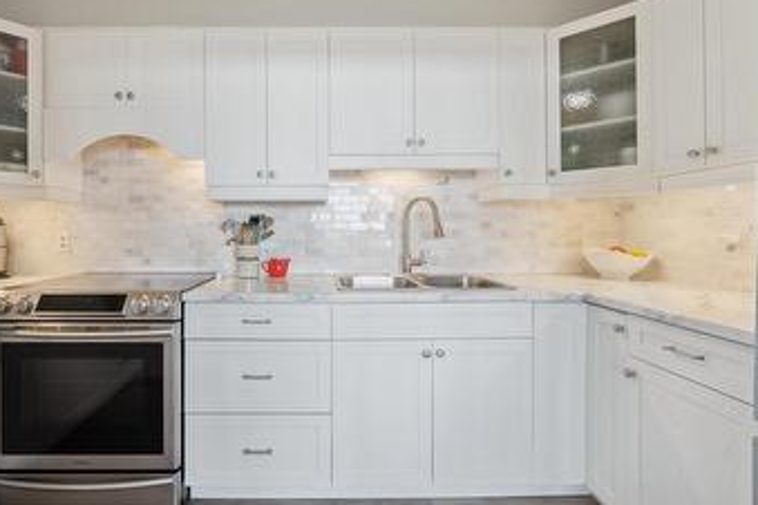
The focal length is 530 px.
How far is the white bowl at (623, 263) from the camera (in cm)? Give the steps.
Opposite edges: (582, 258), (655, 262)
Actual size ≈ 36.2 cm
Size in pixels = √((655 − 582)² + (262 − 258)²) = 73 px
Depth = focal length × actual size / size in pixels = 530 × 36.2 / 73 = 262.8 cm
